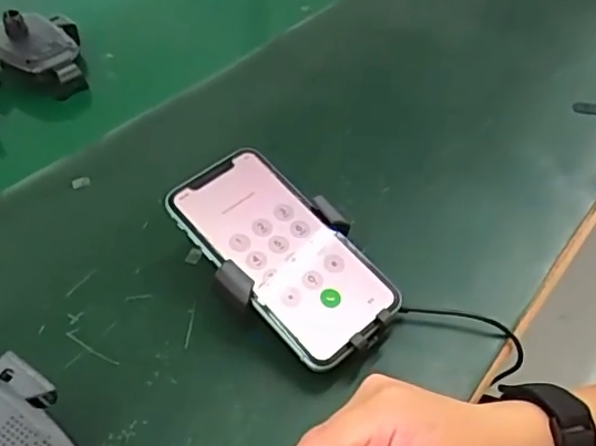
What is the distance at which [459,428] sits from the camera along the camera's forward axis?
0.283m

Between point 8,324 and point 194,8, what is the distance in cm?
58.7

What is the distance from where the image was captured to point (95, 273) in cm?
40.4

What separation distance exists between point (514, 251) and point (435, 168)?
3.42 inches

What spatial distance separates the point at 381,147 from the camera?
0.503 metres

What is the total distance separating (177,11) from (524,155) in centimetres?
54.0

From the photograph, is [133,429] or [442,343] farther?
[442,343]

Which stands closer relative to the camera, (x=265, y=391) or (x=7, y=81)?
(x=265, y=391)

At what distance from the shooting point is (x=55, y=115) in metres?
0.583

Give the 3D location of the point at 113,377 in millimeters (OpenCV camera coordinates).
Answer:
(-108, 91, 358)

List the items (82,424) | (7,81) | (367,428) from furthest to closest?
(7,81)
(82,424)
(367,428)

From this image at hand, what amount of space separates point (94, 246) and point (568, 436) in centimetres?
31.1

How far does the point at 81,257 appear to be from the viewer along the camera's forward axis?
412 mm

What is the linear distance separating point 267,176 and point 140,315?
4.77 inches

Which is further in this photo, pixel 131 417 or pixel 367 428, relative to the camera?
pixel 131 417

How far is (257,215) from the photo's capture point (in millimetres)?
390

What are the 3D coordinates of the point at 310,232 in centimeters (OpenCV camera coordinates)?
(0.8, 0.7, 38.9)

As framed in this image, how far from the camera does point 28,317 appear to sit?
0.382m

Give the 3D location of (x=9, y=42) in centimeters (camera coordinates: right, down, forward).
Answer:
(-25.7, -16.0, 55.7)

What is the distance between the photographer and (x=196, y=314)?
38.9 centimetres

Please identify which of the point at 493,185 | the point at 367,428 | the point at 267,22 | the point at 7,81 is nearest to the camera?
the point at 367,428

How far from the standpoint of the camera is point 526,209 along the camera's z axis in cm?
48.1

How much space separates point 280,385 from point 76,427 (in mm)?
115
